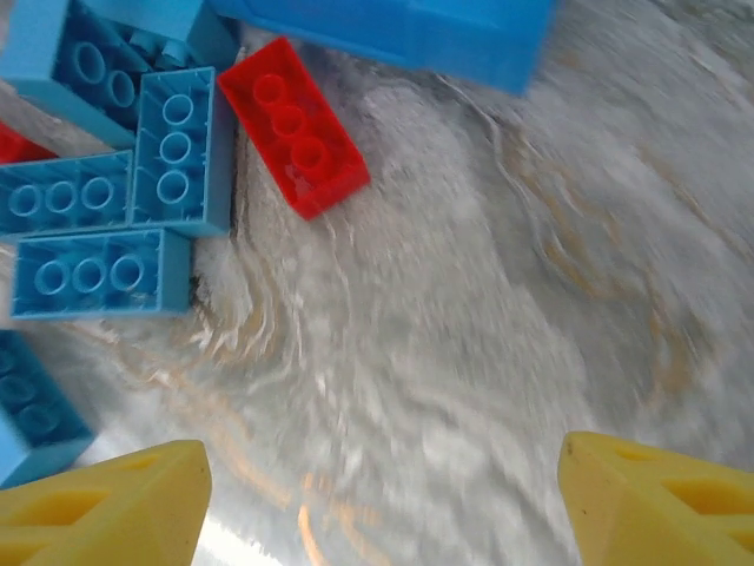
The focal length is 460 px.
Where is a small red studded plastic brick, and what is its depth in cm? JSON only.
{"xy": [315, 164], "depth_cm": 17.3}
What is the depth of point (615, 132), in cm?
17.7
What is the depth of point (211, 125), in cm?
17.6
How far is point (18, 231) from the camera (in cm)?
18.6
